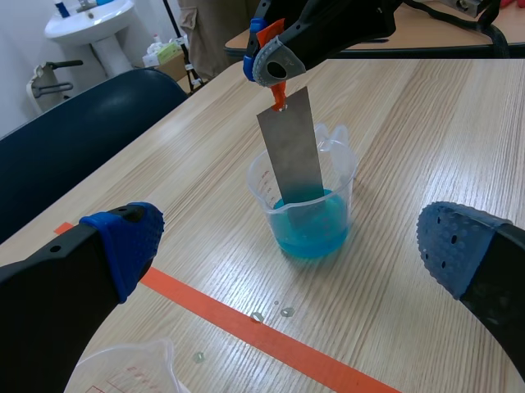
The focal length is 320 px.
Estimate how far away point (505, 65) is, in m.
0.475
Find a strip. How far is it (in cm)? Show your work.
Location: (310, 362)
Edges: (261, 350), (273, 328)
Apparent size = √((273 − 261)² + (350 − 328)²) = 25 px
Physical size ≈ 1.9 cm
Distance = focal length × physical size / apparent size = 320 × 1.9 / 25 = 24.3 cm
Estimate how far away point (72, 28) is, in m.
1.847
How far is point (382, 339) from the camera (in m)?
0.242
